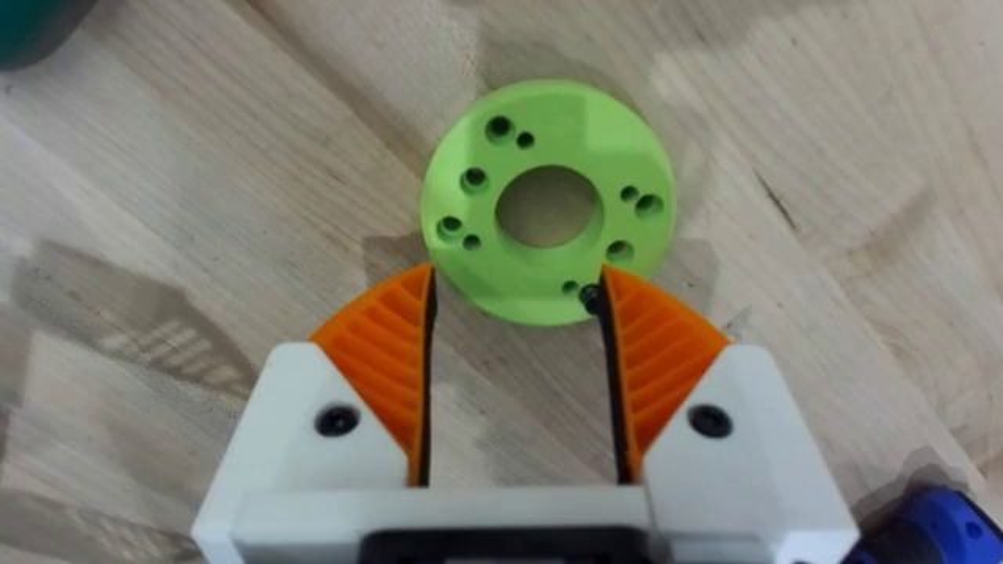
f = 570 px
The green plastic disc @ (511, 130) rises 21 millimeters from the tabletop.
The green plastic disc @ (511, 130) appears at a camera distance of 188 millimeters.
